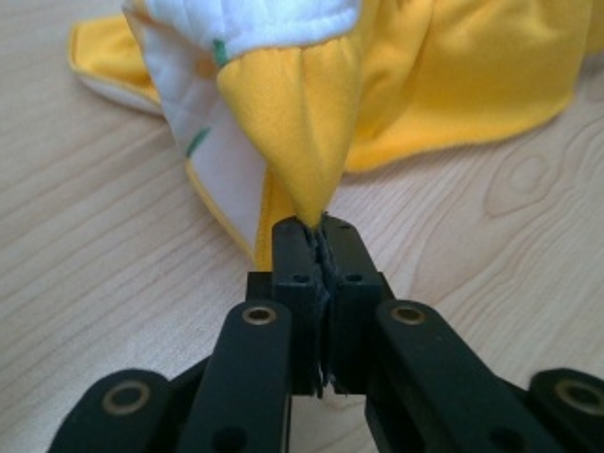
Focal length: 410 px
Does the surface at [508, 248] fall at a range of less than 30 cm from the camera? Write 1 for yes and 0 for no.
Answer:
1
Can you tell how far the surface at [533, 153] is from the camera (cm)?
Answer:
That's 19.0 cm.
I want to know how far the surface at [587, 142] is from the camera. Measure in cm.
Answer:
Looks like 19.8 cm.
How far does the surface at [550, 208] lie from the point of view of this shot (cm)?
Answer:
17.6 cm, roughly.
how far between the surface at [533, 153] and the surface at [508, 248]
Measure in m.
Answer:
I'd say 0.053 m.
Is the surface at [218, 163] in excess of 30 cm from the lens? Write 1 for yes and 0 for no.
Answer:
0
